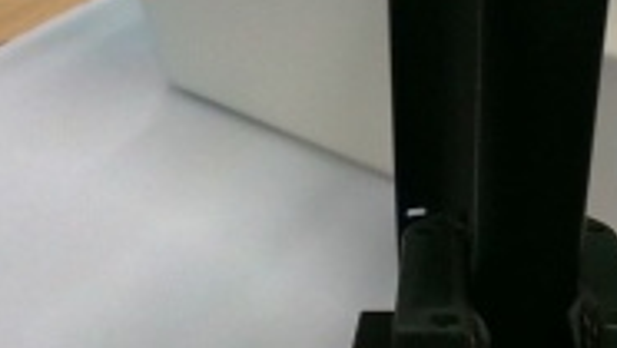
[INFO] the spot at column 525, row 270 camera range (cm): 7
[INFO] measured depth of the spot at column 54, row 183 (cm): 32
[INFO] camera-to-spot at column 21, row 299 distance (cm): 28
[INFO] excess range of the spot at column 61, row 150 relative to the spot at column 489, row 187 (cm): 27
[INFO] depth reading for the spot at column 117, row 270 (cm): 28
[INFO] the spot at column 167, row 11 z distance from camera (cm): 33
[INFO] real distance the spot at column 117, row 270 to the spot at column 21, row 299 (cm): 3
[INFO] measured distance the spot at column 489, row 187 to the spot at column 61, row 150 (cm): 29
